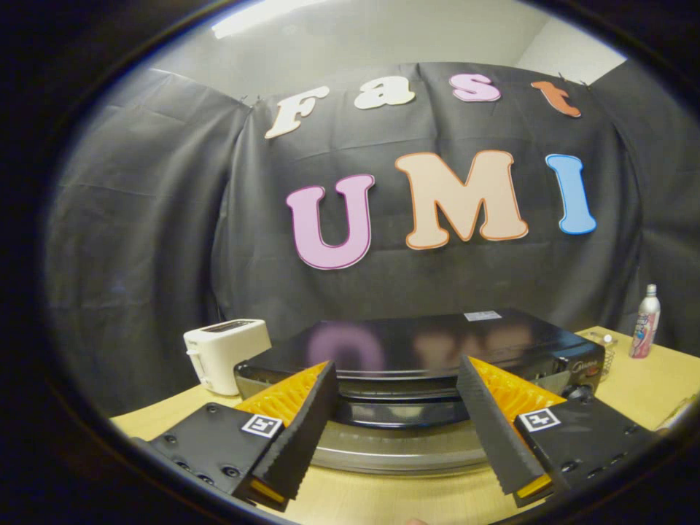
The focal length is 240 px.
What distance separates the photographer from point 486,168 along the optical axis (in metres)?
0.54

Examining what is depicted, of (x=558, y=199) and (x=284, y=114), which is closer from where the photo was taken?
(x=558, y=199)

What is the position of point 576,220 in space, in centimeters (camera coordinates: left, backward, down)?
(-65.0, -45.5, -15.9)

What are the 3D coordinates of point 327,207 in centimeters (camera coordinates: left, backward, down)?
(7.2, -70.5, -18.9)

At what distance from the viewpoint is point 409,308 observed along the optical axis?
2.018 ft

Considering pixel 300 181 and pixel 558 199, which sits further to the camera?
pixel 300 181

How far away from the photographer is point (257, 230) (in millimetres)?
784

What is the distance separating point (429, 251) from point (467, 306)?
0.20 meters

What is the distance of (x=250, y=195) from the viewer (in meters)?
0.81

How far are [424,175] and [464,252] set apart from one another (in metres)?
0.27

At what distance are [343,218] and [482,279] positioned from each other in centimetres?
43.3

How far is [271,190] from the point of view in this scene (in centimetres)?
78.4

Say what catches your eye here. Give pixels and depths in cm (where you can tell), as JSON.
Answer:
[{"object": "wooden table", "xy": [656, 386]}, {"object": "slim bottle", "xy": [645, 321]}, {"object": "white pop-up toaster", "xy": [224, 354], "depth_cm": 40.5}, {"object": "toaster oven", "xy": [423, 349]}, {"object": "black cloth wall", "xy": [147, 254]}]

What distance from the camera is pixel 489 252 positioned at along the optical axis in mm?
545

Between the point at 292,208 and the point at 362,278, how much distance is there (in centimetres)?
35.0

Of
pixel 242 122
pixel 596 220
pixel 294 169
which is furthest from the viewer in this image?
pixel 242 122

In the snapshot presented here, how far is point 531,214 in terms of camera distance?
0.51 metres

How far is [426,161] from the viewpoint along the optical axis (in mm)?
599
